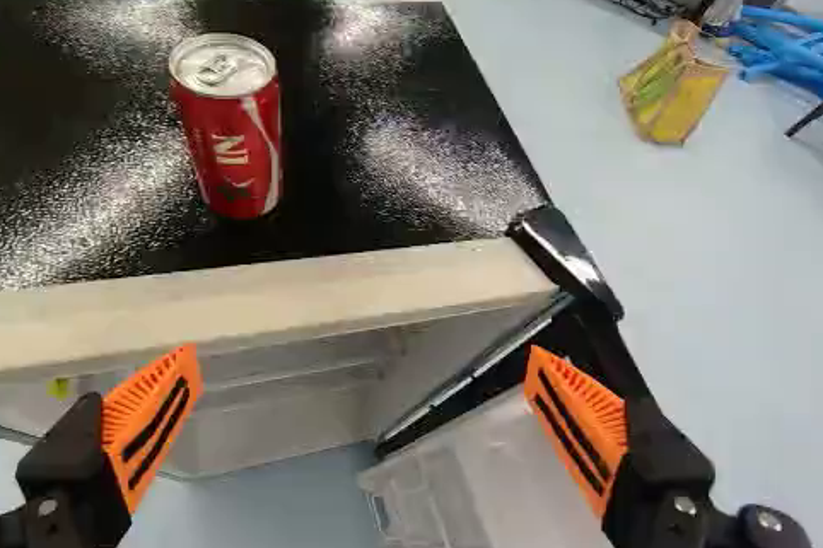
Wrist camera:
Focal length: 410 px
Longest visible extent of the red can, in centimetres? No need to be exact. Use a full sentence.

From one end to the other, the red can is roughly 11 centimeters.

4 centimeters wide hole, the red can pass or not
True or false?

false

